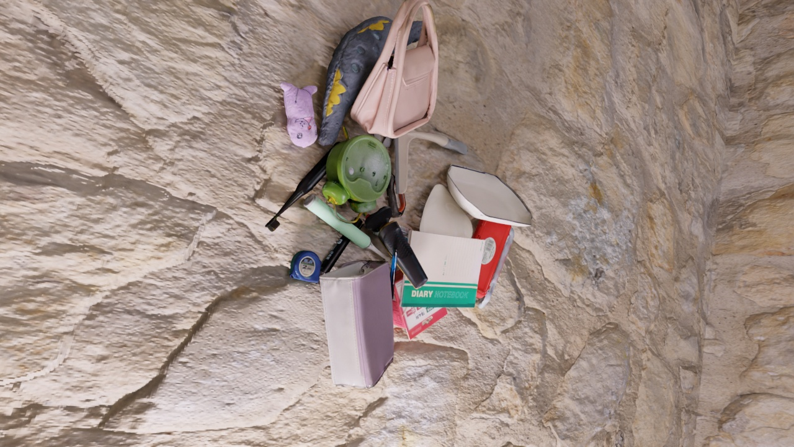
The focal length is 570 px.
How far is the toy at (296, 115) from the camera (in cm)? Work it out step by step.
Edges: (298, 87), (298, 146)
Real size across the view ≈ 9.9 cm
Apparent size = 146 − 87 = 59 px
Distance = focal length × real size ÷ apparent size = 570 × 9.9 ÷ 59 = 95.6 cm
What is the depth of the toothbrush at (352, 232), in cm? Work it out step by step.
Edges: (306, 198), (390, 261)
Real size across the view ≈ 19.1 cm
Apparent size = √((390 − 306)² + (261 − 198)²) = 105 px
Distance = focal length × real size ÷ apparent size = 570 × 19.1 ÷ 105 = 103.7 cm
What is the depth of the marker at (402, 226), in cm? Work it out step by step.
Edges: (363, 226), (411, 227)
Real size across the view ≈ 9.6 cm
Apparent size = √((411 − 363)² + (227 − 226)²) = 48 px
Distance = focal length × real size ÷ apparent size = 570 × 9.6 ÷ 48 = 114.0 cm
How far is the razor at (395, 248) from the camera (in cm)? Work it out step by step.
Edges: (376, 211), (417, 288)
Real size across the view ≈ 16.3 cm
Apparent size = √((417 − 376)² + (288 − 211)²) = 87 px
Distance = focal length × real size ÷ apparent size = 570 × 16.3 ÷ 87 = 106.8 cm
